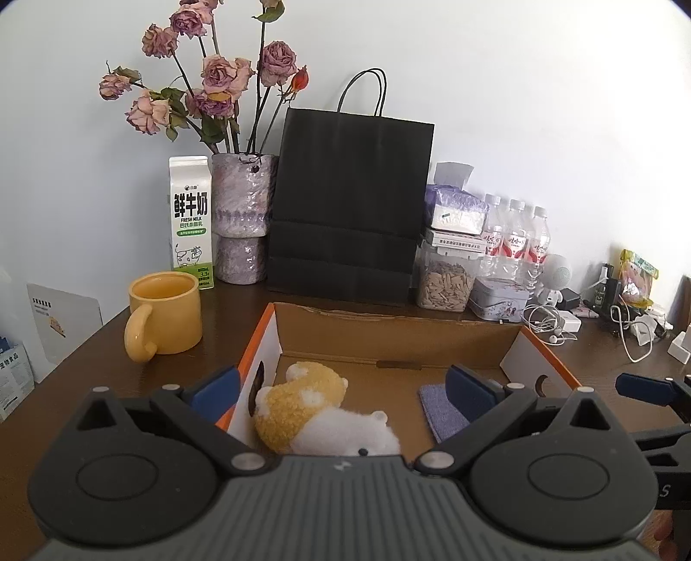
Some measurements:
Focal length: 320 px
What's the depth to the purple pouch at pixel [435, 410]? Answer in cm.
31.4 cm
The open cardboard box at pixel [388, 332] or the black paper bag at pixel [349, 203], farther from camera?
the black paper bag
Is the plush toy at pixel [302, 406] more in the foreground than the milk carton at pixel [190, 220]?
yes
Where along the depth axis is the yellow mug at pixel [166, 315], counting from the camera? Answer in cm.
33.2 cm
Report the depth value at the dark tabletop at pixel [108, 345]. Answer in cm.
34.0 cm
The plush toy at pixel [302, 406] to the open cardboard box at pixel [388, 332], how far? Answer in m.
0.174 m
